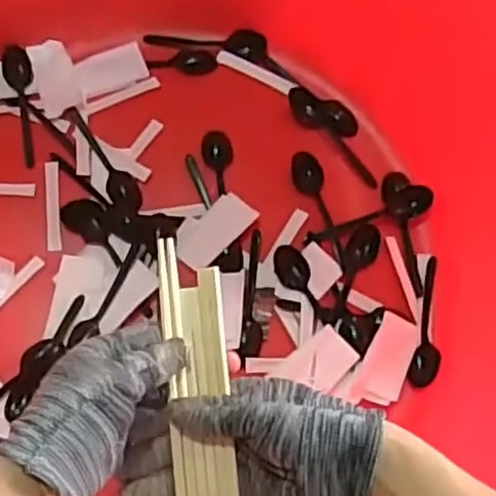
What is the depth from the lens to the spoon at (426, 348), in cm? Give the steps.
Edges: (436, 259), (414, 387)
Actual span across the line of sight ≈ 11.6 cm
Apparent span = √((436 − 414)² + (387 − 259)²) = 130 px
Focal length ≈ 690 px
Depth = focal length × actual span ÷ apparent span = 690 × 11.6 ÷ 130 = 61.6 cm
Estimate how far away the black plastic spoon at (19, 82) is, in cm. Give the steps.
Edges: (16, 44), (25, 166)
Actual span across the line of sight ≈ 12.0 cm
Apparent span = √((25 − 16)² + (166 − 44)²) = 122 px
Depth = focal length × actual span ÷ apparent span = 690 × 12.0 ÷ 122 = 67.9 cm
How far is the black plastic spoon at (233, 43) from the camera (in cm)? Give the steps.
Edges: (145, 35), (268, 56)
Actual span across the line of sight ≈ 12.7 cm
Apparent span = √((268 − 145)² + (56 − 35)²) = 125 px
Depth = focal length × actual span ÷ apparent span = 690 × 12.7 ÷ 125 = 70.1 cm
